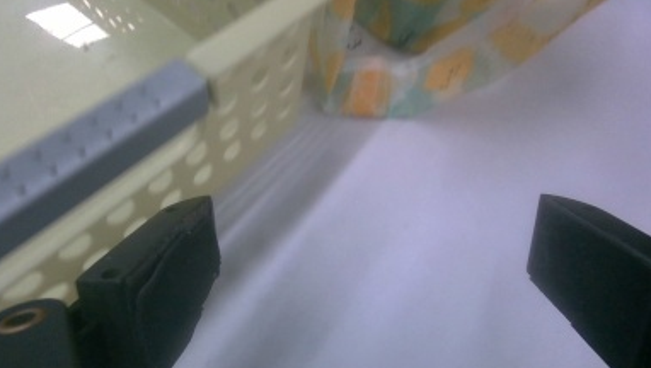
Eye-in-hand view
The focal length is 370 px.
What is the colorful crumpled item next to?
The colorful crumpled item is next to the cream-colored plastic basket.

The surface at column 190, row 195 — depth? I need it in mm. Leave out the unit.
146

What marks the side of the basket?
The side of the basket has rows of round holes.

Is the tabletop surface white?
Yes, it looks white.

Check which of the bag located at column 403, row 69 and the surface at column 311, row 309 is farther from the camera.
bag located at column 403, row 69

